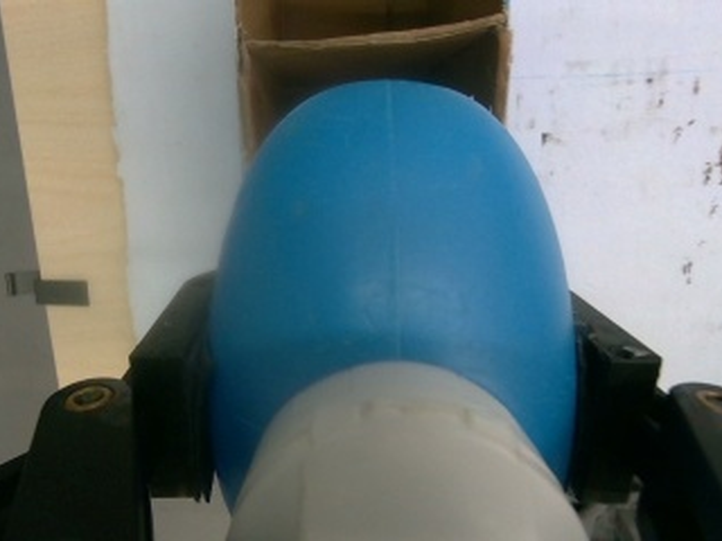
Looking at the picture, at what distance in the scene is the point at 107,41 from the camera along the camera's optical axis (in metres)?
0.320

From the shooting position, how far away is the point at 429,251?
0.073 m

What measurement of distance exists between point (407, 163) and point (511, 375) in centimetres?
3.5

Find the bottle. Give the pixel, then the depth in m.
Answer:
[393, 260], 0.072 m

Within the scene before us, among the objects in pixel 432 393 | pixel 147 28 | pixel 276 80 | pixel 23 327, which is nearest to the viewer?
pixel 432 393

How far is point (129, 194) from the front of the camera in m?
0.341

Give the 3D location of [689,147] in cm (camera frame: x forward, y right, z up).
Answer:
(35.7, 22.5, 8.5)

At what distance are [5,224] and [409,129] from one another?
101.9cm

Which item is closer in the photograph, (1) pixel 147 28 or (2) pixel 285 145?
(2) pixel 285 145

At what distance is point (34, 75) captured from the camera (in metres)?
0.323

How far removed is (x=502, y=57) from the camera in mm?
182

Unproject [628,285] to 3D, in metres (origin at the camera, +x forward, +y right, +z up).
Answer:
(0.377, 0.195, -0.011)

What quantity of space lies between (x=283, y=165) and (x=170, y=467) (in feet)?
0.169

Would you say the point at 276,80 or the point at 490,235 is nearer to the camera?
the point at 490,235

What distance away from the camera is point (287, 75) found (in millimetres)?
204

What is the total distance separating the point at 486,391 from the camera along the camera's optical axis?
0.071 metres

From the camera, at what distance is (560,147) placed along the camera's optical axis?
1.155 feet

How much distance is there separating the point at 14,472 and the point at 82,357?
1.175 ft
